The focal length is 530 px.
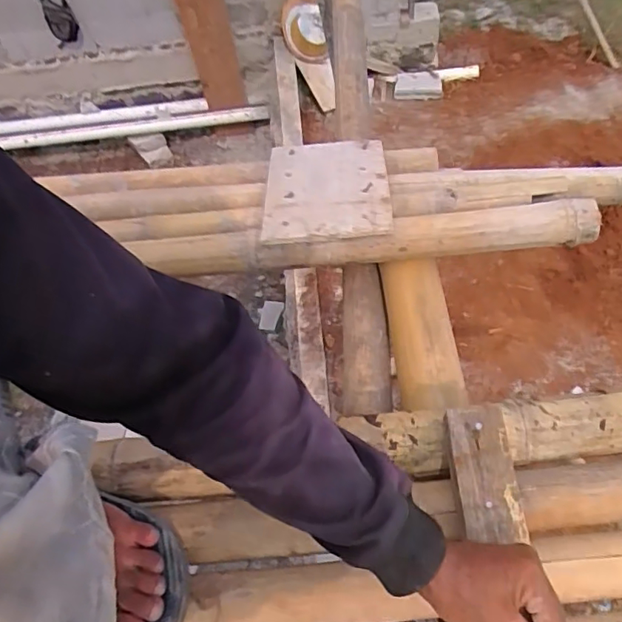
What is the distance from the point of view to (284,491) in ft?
1.213

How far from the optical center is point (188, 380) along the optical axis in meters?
0.328

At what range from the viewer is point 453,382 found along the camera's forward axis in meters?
0.655

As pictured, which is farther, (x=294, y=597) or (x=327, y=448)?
(x=294, y=597)

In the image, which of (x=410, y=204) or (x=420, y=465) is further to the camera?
(x=410, y=204)

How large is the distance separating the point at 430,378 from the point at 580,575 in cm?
26.3

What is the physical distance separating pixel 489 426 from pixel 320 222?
0.348m

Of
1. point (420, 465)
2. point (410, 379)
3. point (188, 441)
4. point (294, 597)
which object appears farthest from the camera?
point (410, 379)

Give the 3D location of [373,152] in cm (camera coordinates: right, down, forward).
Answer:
(9.7, -24.1, 82.0)

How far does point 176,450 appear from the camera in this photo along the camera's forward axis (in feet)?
1.229

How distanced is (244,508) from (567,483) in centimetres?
32.7

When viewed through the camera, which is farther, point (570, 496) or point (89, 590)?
point (570, 496)

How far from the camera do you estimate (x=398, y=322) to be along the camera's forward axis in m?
0.697

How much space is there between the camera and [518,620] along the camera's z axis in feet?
1.223

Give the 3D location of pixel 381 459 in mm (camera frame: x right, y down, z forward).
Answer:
(55, 115, 406)

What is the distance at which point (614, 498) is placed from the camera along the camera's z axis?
0.502 metres

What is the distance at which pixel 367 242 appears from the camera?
699mm

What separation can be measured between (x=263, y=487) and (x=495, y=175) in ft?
1.884

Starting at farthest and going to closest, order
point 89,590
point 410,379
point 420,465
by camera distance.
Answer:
point 410,379
point 420,465
point 89,590

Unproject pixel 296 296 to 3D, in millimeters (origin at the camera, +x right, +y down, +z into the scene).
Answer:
(-69, -80, 2954)

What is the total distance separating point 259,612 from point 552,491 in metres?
0.305

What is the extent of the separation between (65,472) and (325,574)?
1.226ft

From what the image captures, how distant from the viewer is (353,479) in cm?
38.8
